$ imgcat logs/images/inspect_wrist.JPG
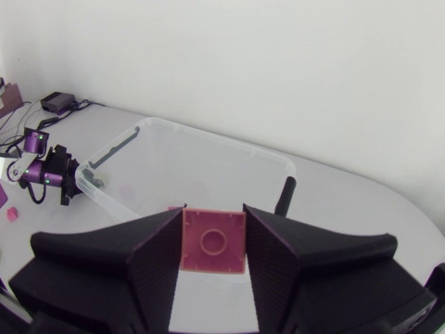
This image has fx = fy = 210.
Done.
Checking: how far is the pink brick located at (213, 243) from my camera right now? around 9.7 cm
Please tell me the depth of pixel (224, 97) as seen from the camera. around 58.1 cm
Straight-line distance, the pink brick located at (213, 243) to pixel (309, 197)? around 43.8 cm
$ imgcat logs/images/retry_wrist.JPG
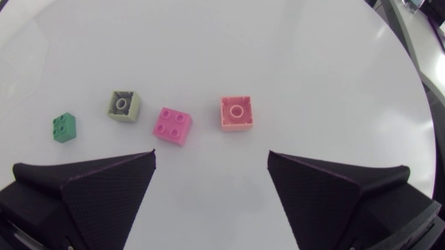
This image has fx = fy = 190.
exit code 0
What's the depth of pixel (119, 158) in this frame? around 7.5 cm
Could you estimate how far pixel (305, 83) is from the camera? around 22.2 cm
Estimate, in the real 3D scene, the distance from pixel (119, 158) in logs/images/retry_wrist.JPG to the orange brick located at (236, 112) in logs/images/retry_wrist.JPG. around 13.7 cm
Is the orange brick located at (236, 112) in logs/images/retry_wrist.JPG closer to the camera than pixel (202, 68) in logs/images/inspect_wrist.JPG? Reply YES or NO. YES
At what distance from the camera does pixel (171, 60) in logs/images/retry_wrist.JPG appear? around 23.3 cm
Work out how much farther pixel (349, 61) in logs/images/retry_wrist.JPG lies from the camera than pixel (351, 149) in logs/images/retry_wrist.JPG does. around 3.9 cm
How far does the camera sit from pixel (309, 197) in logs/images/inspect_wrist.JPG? around 47.8 cm
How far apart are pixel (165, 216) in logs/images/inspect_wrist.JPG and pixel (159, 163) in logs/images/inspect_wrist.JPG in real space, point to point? around 35.2 cm
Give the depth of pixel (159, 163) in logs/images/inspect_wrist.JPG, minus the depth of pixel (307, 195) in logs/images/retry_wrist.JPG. 34.8 cm
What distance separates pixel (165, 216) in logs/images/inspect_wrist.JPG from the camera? around 8.2 cm
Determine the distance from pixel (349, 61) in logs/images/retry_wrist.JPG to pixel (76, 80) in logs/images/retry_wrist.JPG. around 42.9 cm
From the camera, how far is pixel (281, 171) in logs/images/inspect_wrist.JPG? around 30.8 cm
